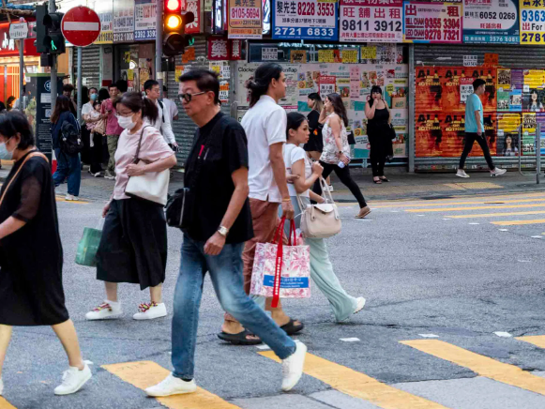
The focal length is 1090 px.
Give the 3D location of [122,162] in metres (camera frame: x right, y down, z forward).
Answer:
(-1.12, -0.31, 8.09)

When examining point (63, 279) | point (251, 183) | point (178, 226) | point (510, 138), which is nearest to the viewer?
point (178, 226)

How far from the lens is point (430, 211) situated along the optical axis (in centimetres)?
1559

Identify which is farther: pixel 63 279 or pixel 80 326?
pixel 63 279

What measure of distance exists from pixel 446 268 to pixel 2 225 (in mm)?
5797

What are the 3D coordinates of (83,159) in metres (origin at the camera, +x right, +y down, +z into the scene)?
(-4.08, -0.96, 23.39)

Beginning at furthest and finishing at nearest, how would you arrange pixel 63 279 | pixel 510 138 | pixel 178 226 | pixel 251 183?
pixel 510 138 → pixel 63 279 → pixel 251 183 → pixel 178 226

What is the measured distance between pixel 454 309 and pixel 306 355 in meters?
2.10

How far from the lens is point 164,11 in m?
17.1

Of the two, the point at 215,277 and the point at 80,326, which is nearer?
the point at 215,277

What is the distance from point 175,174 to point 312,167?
559 inches

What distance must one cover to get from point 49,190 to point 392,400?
2.23 metres

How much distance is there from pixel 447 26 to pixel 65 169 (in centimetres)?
843

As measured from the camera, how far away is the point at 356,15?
20.7m

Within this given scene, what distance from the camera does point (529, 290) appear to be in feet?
31.5

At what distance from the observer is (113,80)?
24316 mm

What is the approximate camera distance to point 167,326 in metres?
7.85

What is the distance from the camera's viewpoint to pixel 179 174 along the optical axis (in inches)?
862

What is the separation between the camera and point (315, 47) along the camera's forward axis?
20762mm

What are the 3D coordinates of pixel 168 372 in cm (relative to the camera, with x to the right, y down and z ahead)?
(-63, 101, 655)

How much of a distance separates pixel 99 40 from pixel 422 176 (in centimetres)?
787

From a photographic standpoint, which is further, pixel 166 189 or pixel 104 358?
pixel 166 189

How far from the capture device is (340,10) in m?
20.5
